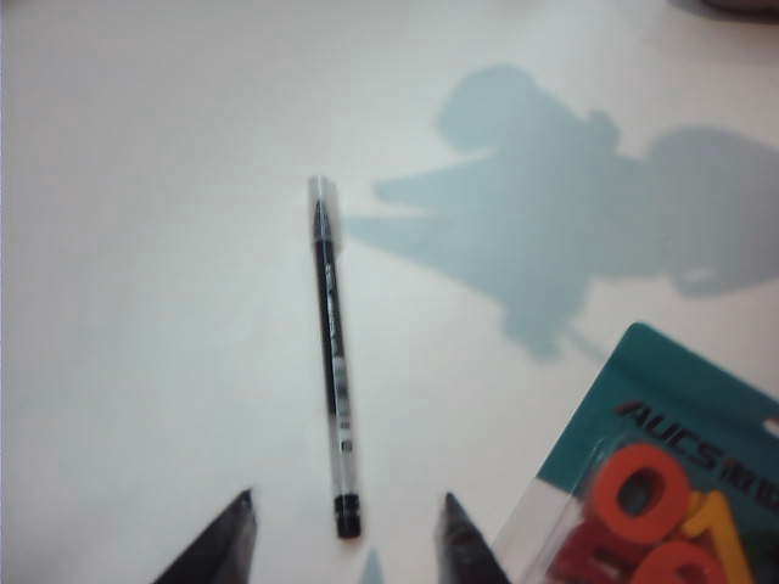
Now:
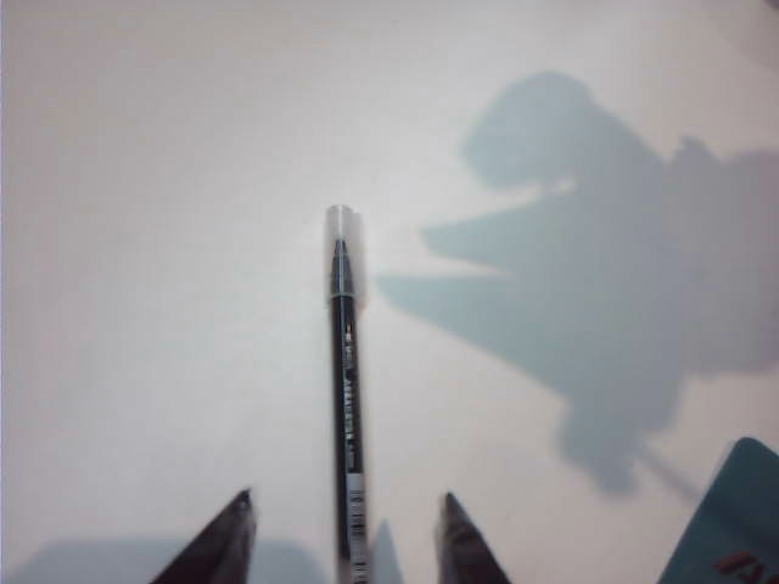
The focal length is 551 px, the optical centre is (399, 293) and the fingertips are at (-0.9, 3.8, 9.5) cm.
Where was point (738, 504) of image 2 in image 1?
[633, 365]
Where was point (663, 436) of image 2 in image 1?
[580, 319]
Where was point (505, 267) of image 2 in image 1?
[450, 209]
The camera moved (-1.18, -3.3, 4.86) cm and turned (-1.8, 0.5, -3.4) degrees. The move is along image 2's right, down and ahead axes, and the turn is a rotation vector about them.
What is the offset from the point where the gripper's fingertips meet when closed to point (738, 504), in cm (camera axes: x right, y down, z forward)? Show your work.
Same point in image 1: (633, 365)
Lens distortion: small
Corrected for the turn = (633, 365) rotated by (1.8, -0.5, 3.4) degrees = (622, 361)
Parallax in y = 361 - 504 = -143 px
Pixels from centre = 361 - 293 = 68 px
Depth = (focal length * move down - pixels from centre * move ahead) / parallax = (551 * (-3.3) - 68 * 4.86) / (-143) = (-1818.3 - 330.48) / (-143) = -2148.78 / (-143) = 15.0 cm
Right of the camera = (x - centre x) * depth / focal length = (738 - 399) * 15.0 / 551 = 9.2 cm
Down from the camera = (y - centre y) * depth / focal length = (504 - 293) * 15.0 / 551 = 5.7 cm
From the fingertips = (right, down, depth) - fingertips = (9.2, 5.7, 15.0) - (-0.9, 3.8, 9.5) = (10.1, 1.9, 5.5) cm
Would the fingertips close on that exact spot? no
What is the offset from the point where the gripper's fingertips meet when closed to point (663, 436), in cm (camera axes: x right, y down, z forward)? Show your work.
Same point in image 1: (580, 319)
Lens distortion: small
Corrected for the turn = (580, 319) rotated by (1.8, -0.5, 3.4) degrees = (573, 312)
Parallax in y = 312 - 436 = -124 px
Pixels from centre = 312 - 293 = 19 px
Depth = (focal length * move down - pixels from centre * move ahead) / parallax = (551 * (-3.3) - 19 * 4.86) / (-124) = (-1818.3 - 92.34) / (-124) = -1910.64 / (-124) = 15.4 cm
Right of the camera = (x - centre x) * depth / focal length = (663 - 399) * 15.4 / 551 = 7.4 cm
Down from the camera = (y - centre y) * depth / focal length = (436 - 293) * 15.4 / 551 = 4.0 cm
From the fingertips = (right, down, depth) - fingertips = (7.4, 4.0, 15.4) - (-0.9, 3.8, 9.5) = (8.3, 0.2, 5.9) cm
Would the fingertips close on that exact spot? no
